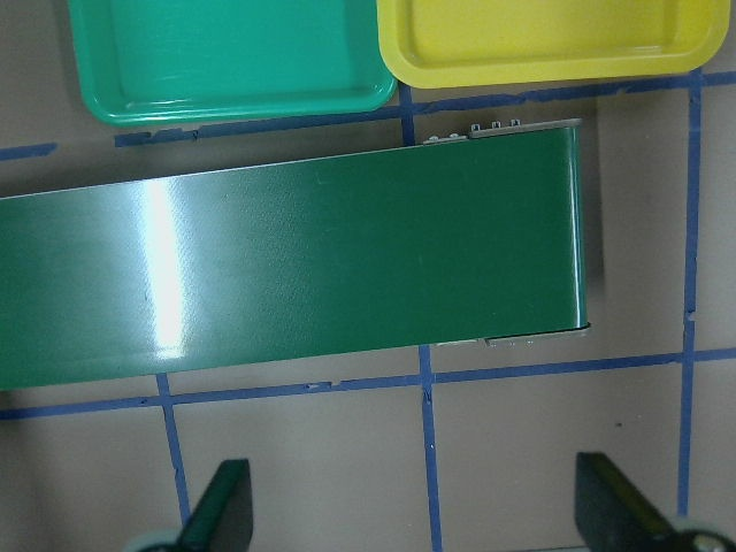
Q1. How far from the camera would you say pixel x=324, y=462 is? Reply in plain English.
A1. It's 512 millimetres away.

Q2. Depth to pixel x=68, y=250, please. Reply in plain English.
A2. Pixel x=68, y=250 sits about 402 millimetres away.

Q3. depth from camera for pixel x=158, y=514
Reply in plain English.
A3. That's 529 millimetres.

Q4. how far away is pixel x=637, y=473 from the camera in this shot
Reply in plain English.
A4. Its depth is about 509 millimetres.

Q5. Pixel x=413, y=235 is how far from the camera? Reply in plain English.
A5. Around 394 millimetres.

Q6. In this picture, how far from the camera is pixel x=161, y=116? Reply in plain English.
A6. The depth is 423 millimetres.

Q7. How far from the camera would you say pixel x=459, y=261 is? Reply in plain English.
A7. I'd say 396 millimetres.

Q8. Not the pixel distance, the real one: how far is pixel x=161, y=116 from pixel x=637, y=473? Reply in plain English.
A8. That's roughly 531 millimetres.

